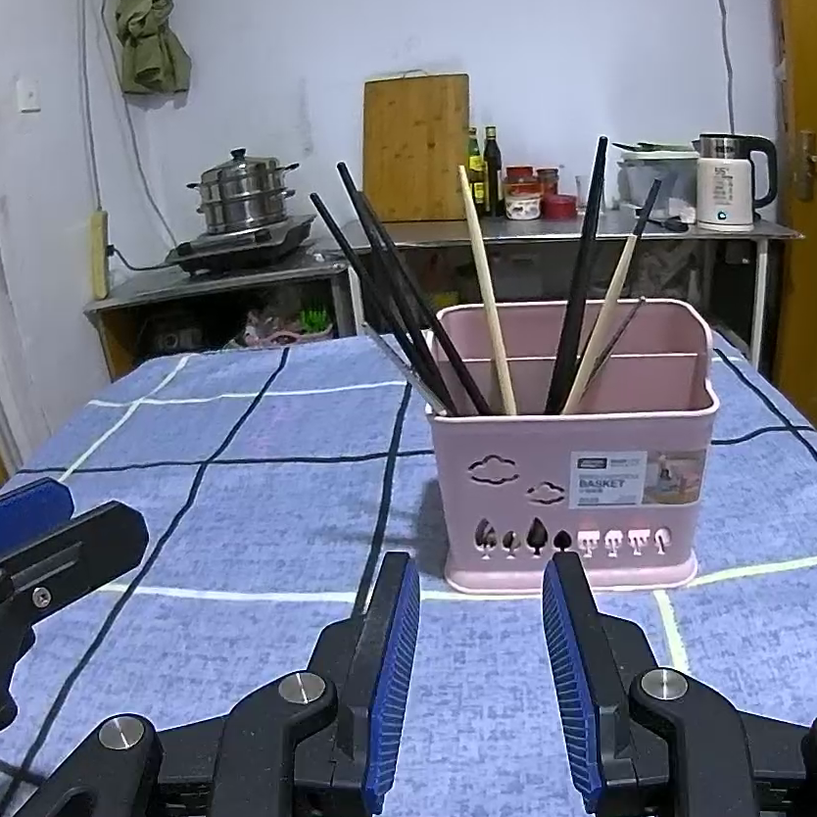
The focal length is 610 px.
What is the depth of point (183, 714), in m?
0.252
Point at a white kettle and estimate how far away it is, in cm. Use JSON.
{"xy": [727, 199], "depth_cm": 124.9}
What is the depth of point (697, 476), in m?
0.291
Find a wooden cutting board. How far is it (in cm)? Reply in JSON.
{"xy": [417, 120], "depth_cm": 155.3}
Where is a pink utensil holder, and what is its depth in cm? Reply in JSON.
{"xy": [602, 482], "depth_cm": 29.6}
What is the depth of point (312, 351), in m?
0.711
